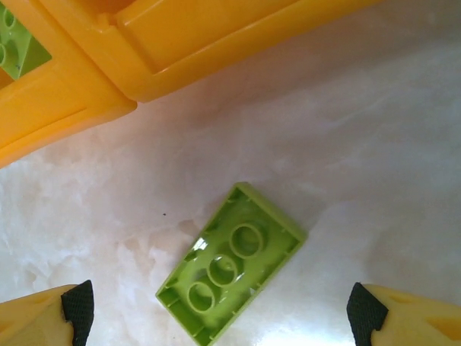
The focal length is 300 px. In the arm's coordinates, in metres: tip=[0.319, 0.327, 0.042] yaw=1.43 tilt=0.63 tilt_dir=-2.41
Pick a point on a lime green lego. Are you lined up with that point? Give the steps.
Lime green lego: at (232, 263)
Spot straight below the gripper: (250, 275)
Error right in the image: about -0.006 m
Error up in the image: about 0.005 m
Image right, in the arm's axes = (cos(yaw), sin(yaw)) = (cos(1.43), sin(1.43)) = (0.140, 0.990)
Image up, in the arm's axes = (-sin(yaw), cos(yaw)) = (-0.990, 0.140)
Move = error right * image right + error up * image up = -0.006 * (0.140, 0.990) + 0.005 * (-0.990, 0.140) = (-0.006, -0.005) m
Target = tip + move = (0.319, 0.327) + (-0.006, -0.005) = (0.313, 0.322) m
Length of the move = sqrt((-0.006)^2 + (-0.005)^2) = 0.008 m
Lined up (within 0.02 m)? 0.008 < 0.02, so yes
